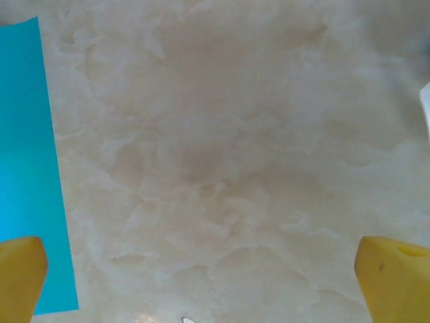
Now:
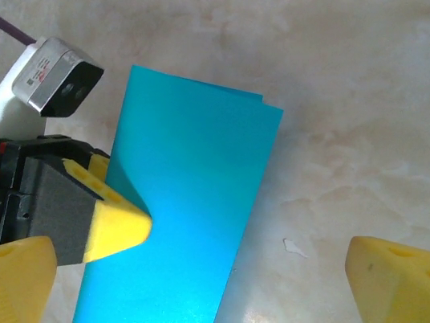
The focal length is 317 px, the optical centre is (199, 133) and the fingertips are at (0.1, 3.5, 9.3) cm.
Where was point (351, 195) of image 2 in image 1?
[251, 257]
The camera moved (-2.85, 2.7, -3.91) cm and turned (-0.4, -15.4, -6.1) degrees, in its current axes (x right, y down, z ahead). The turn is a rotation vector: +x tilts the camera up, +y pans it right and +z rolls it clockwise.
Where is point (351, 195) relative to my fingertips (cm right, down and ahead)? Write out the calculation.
Same point in image 1: (251, 257)
Lens distortion: small
With the camera's turn undone = (251, 257) rotated by (0.4, 15.4, 6.1) degrees = (329, 274)
Shift in y = 274 - 195 = 79 px
Pixels from centre = 274 - 133 = 141 px
Depth = (focal length × move down - pixels from centre × move ahead) / shift = (317 × 2.7 - 141 × (-3.91)) / 79 = (855.9 - (-551.31)) / 79 = 1407.21 / 79 = 17.8 cm
Right of the camera = (x - centre x) × depth / focal length = (351 - 199) × 17.8 / 317 = 8.5 cm
Down from the camera = (y - centre y) × depth / focal length = (195 - 133) × 17.8 / 317 = 3.5 cm
Offset = (right, down, depth) - fingertips = (8.5, 3.5, 17.8) - (0.1, 3.5, 9.3) = (8.4, 0.0, 8.5) cm
Between the fingers? no
